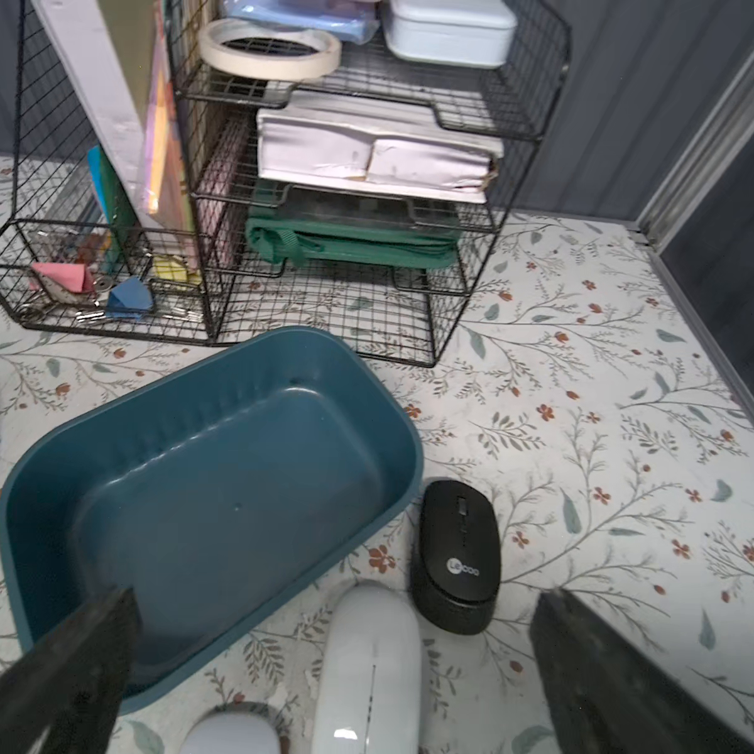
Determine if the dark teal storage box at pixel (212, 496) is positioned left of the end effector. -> yes
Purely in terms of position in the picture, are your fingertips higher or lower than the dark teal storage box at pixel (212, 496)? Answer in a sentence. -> In the picture, the fingertips appear lower than the dark teal storage box at pixel (212, 496).
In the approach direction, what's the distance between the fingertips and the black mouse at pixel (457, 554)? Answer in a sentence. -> The axial distance from the jaws to the black mouse at pixel (457, 554) is 14.6 cm.
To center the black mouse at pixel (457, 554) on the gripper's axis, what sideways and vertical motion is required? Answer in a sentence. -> The alignment correction needed for the black mouse at pixel (457, 554) in the tool frame is 7.7 cm right and 14.8 cm down.
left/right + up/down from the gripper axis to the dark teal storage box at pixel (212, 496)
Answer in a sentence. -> The in-plane displacement from the gripper axis to the dark teal storage box at pixel (212, 496) amounts to 10.3 cm left and 13.7 cm down.
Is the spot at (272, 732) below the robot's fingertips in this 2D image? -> Yes.
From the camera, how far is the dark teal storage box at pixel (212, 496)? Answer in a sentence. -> The distance between the lens and the dark teal storage box at pixel (212, 496) is 32.4 cm.
